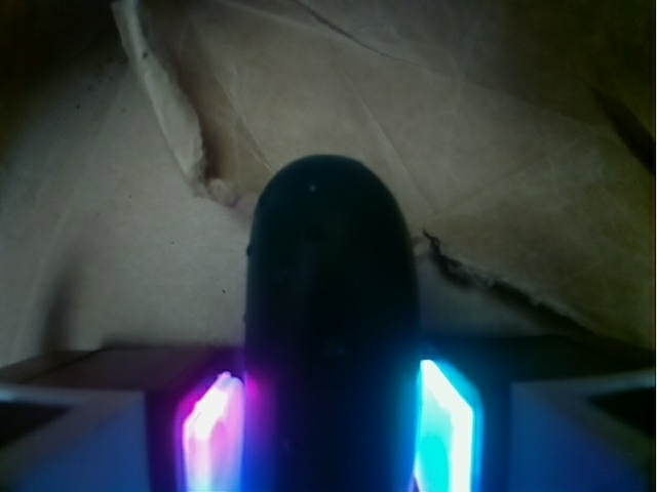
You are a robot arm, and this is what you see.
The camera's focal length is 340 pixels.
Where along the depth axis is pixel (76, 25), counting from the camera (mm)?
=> Looking through the camera, pixel (76, 25) is about 69 millimetres away.
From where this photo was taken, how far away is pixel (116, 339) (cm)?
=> Measured from the camera, pixel (116, 339) is 6.3 centimetres away.
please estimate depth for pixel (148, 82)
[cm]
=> Along the camera's viewing axis, pixel (148, 82) is 7.2 centimetres out.
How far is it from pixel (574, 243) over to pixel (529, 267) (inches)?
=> The real-world distance between pixel (574, 243) and pixel (529, 267) is approximately 0.5 inches.
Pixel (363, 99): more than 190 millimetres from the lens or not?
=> no
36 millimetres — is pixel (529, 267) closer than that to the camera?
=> no
